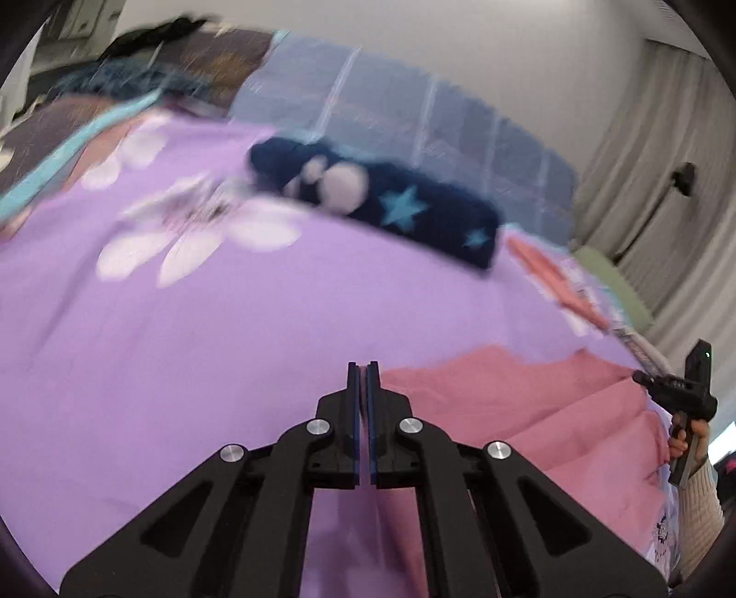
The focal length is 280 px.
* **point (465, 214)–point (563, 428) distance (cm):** 25.8
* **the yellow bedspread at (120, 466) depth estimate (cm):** Not in view
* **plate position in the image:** Not in this picture
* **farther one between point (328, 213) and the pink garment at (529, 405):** point (328, 213)
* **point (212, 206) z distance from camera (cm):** 28.8
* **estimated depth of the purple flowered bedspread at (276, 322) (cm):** 17.7
